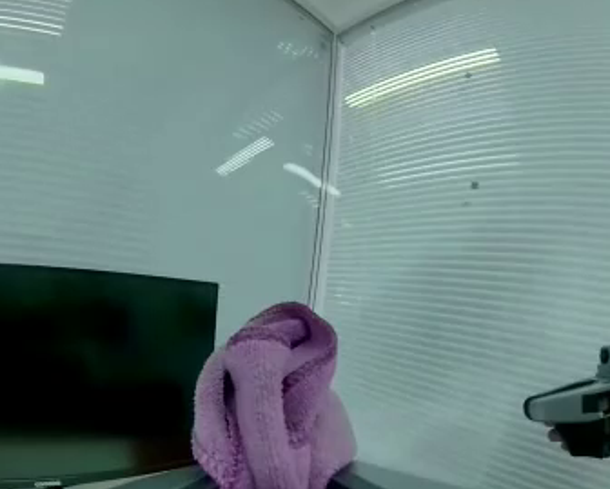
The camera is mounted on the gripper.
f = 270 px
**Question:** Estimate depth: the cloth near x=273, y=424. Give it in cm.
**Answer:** 6.4

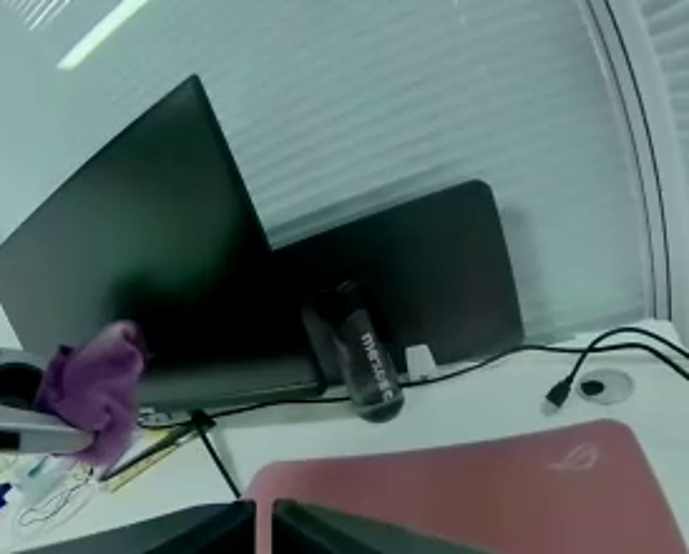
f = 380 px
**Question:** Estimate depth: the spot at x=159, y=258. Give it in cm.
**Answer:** 40.3

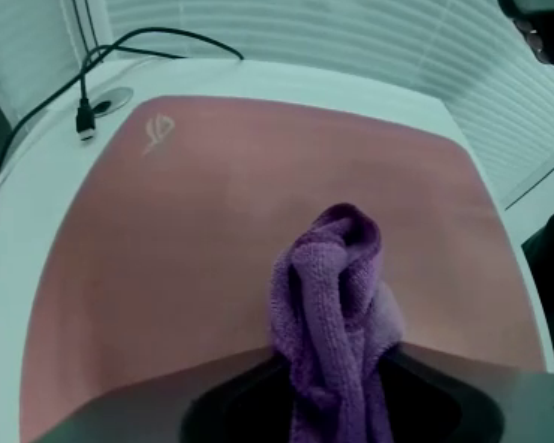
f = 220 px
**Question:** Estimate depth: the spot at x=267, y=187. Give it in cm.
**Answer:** 17.5

